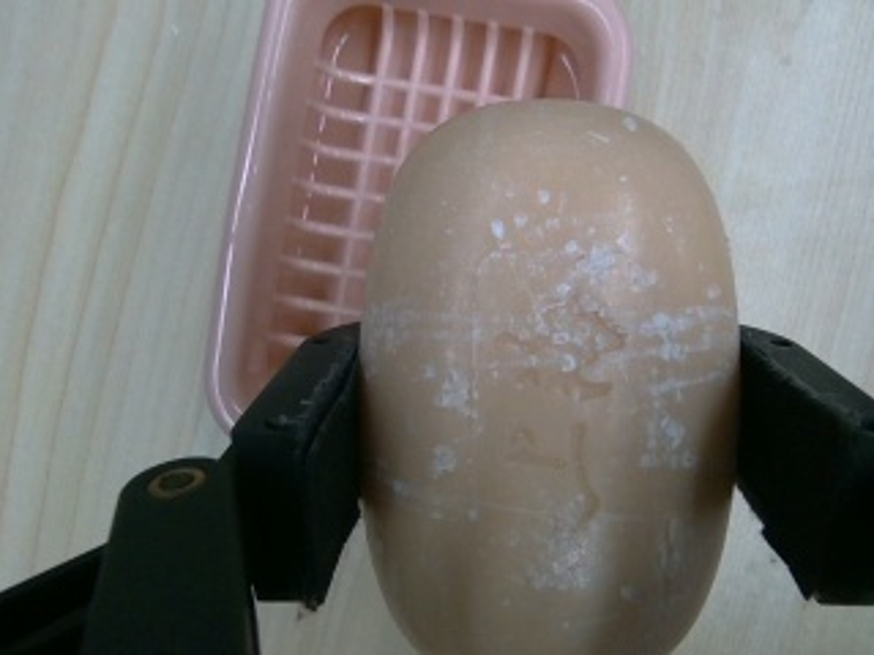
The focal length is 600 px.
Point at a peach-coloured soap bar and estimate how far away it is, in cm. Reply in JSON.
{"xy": [550, 317], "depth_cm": 7.3}
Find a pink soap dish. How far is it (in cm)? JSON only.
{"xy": [372, 69], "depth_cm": 15.1}
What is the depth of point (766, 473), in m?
0.082
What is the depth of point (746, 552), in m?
0.165
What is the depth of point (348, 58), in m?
0.150
